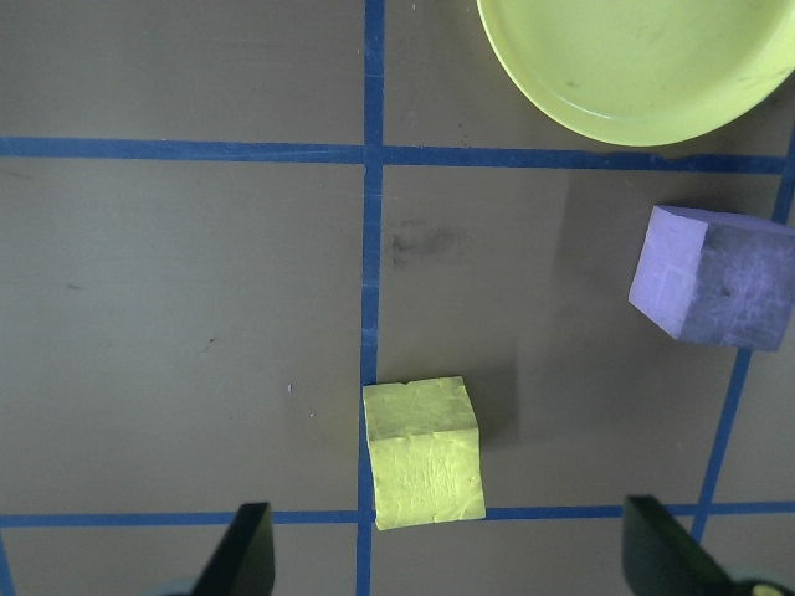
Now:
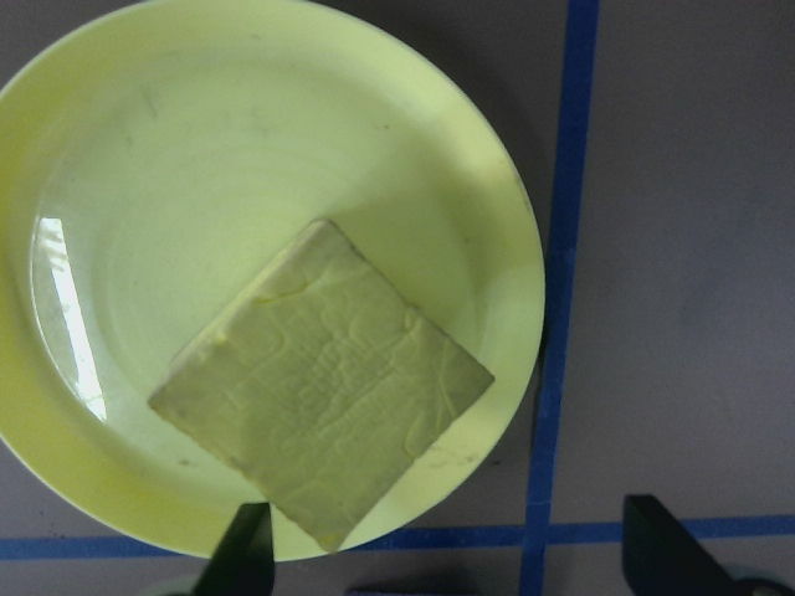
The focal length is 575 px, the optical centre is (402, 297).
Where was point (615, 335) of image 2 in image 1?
out of view
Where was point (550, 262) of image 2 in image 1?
out of view
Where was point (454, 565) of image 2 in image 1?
[732, 188]
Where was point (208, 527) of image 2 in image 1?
[593, 123]
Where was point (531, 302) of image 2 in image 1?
out of view
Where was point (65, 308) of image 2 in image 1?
out of view
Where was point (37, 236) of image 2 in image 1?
out of view
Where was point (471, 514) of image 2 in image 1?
[752, 144]
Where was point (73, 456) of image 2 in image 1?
[515, 59]
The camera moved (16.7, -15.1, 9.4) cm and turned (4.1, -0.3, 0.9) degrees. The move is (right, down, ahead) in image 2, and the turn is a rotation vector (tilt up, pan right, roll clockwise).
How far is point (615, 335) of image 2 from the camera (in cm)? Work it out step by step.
Same point in image 1: out of view, so can't triangulate
Depth by eye ≈ 21.1 cm
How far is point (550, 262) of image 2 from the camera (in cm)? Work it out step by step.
Same point in image 1: out of view, so can't triangulate
Depth by eye ≈ 20.2 cm
